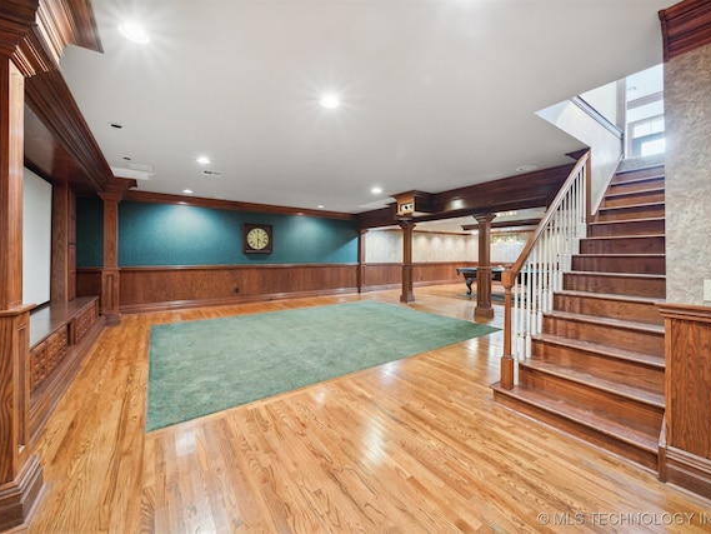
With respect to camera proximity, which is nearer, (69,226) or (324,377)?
(324,377)

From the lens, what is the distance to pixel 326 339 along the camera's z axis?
4.13 metres

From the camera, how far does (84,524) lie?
132cm

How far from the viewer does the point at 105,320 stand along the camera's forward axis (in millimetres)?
4992

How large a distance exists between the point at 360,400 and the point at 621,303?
2.27 meters

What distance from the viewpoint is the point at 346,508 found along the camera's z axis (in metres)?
1.38

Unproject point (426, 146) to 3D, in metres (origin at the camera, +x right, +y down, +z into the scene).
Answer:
(0.83, -1.39, 3.34)

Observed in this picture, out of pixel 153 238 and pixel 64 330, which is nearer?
pixel 64 330

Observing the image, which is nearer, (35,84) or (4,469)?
(4,469)

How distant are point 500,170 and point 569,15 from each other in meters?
2.94

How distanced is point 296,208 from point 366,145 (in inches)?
185

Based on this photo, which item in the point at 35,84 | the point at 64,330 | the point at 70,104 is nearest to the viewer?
the point at 35,84

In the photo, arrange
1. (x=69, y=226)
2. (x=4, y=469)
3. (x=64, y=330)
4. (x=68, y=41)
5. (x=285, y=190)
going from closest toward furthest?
1. (x=4, y=469)
2. (x=68, y=41)
3. (x=64, y=330)
4. (x=69, y=226)
5. (x=285, y=190)

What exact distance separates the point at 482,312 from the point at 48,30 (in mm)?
5934

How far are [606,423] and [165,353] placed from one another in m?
4.23

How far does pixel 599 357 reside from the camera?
2085mm

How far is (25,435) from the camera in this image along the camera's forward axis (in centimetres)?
148

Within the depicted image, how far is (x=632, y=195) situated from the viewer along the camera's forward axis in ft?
10.9

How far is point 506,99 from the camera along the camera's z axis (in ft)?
7.48

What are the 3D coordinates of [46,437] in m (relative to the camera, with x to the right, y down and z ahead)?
(-1.98, 1.09, 1.96)

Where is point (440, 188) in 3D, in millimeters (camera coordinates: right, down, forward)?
(1619, -1487, 5451)

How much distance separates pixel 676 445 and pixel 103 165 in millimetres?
6119

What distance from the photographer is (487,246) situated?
18.3 ft
